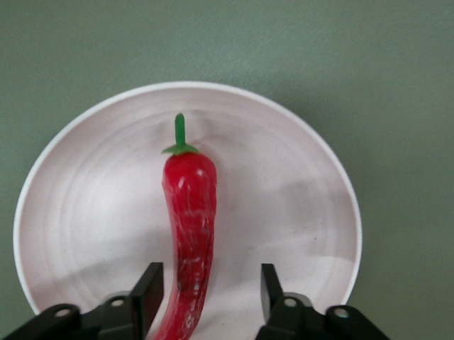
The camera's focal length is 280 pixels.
Query: To move the pink plate seen at (297, 213) farther from the middle of the picture, which way would it have to go, left or right?
[A] left
[B] right
Result: [B] right
Query: Where would you grab the pink plate seen at (297, 213), its left or right side, to pull it in toward the middle of the image?
[A] left
[B] right
Result: [A] left
